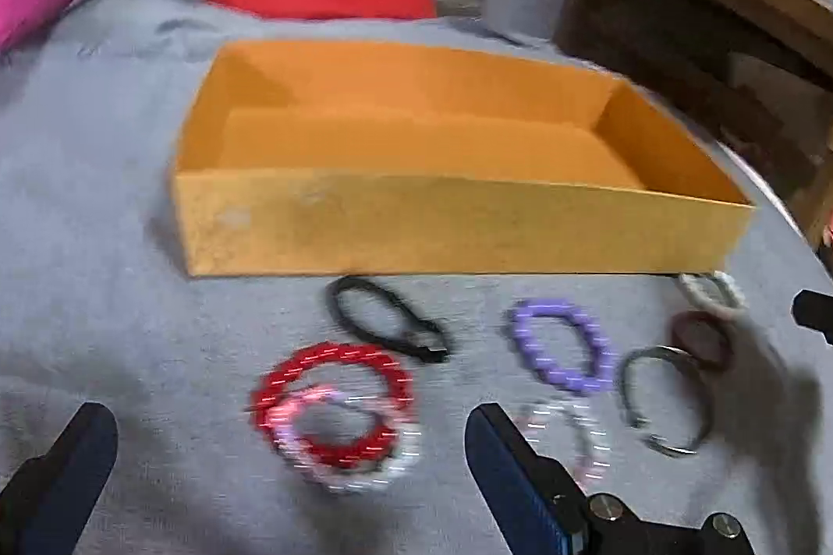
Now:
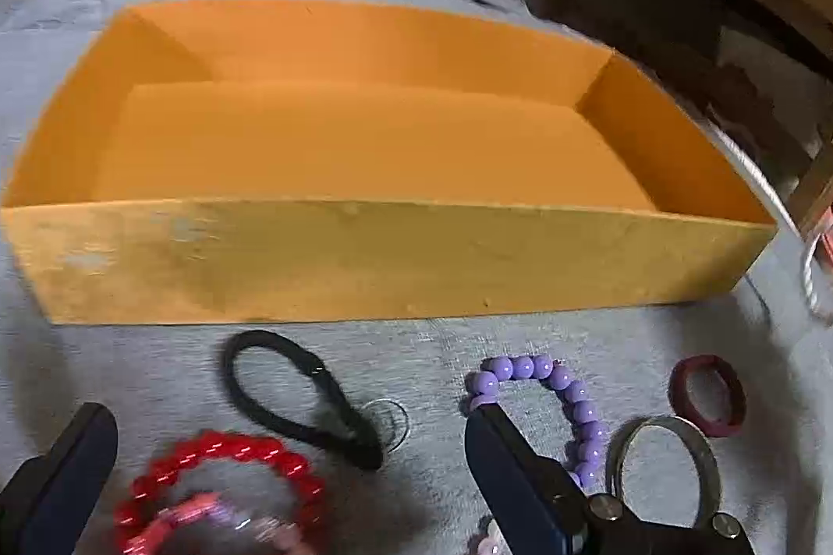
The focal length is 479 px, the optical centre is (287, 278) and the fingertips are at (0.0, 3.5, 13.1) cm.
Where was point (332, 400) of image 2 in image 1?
[410, 323]
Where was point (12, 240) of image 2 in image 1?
[178, 199]
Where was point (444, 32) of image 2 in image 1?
[484, 68]
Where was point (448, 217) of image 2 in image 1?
[495, 194]
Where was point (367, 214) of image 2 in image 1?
[439, 189]
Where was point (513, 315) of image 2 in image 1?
[541, 273]
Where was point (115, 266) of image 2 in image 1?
[253, 225]
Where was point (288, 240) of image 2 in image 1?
[380, 205]
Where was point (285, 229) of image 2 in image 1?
[378, 196]
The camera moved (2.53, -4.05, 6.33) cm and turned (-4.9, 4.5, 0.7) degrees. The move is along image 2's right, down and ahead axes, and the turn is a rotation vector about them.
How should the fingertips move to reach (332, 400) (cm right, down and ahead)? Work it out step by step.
Match in image 1: (410, 323)
Lens distortion: small
With the camera's turn undone = (410, 323) rotated by (4.9, -4.5, -0.7) degrees = (370, 280)
Parallax in y = 280 - 400 = -120 px
Pixels from centre = 280 - 278 = 2 px
Depth = (focal length * move down - pixels from centre * move ahead) / parallax = (479 * (-4.05) - 2 * 6.33) / (-120) = (-1939.95 - 12.66) / (-120) = -1952.61 / (-120) = 16.3 cm
Right of the camera = (x - centre x) * depth / focal length = (332 - 287) * 16.3 / 479 = 1.5 cm
Down from the camera = (y - centre y) * depth / focal length = (400 - 278) * 16.3 / 479 = 4.2 cm
From the fingertips = (right, down, depth) - fingertips = (1.5, 4.2, 16.3) - (0.0, 3.5, 13.1) = (1.5, 0.7, 3.2) cm
Between the fingers? no
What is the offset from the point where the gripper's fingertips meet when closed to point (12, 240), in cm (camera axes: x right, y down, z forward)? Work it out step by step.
Match in image 1: (178, 199)
Lens distortion: too large to triangulate
Depth by eye ≈ 13.8 cm
Right of the camera ≈ -9.0 cm
Down from the camera ≈ -1.2 cm
From the fingertips = (right, down, depth) - fingertips = (-9.0, -1.2, 13.8) - (0.0, 3.5, 13.1) = (-9.0, -4.7, 0.7) cm
Between the fingers? no
